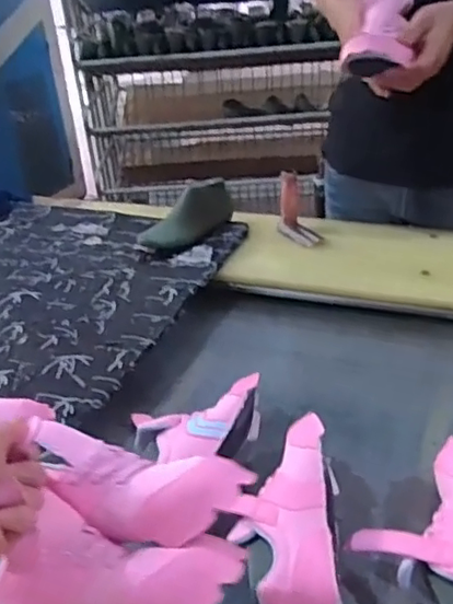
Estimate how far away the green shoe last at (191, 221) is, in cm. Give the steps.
Endpoints: (143, 249), (226, 184)
True size: about 20.2 cm
Size in pixels = sqrt((226 - 143)^2 + (249 - 184)^2) = 105 px
Focal length: about 660 px
Distance = focal length * true size / size in pixels = 660 * 20.2 / 105 = 127.0 cm
